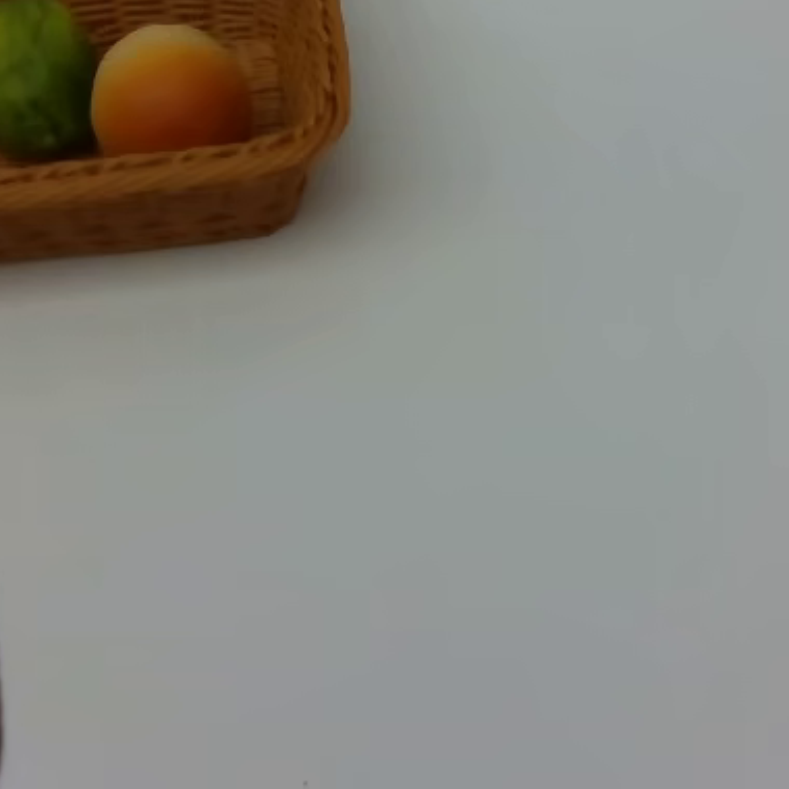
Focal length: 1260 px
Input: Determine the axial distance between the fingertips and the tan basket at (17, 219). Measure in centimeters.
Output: roughly 39.1 centimeters
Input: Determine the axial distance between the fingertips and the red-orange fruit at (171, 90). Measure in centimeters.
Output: roughly 41.6 centimeters
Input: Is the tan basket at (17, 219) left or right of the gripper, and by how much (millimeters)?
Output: left: 136 millimeters
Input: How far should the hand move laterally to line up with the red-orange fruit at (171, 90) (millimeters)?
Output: left: 74 millimeters
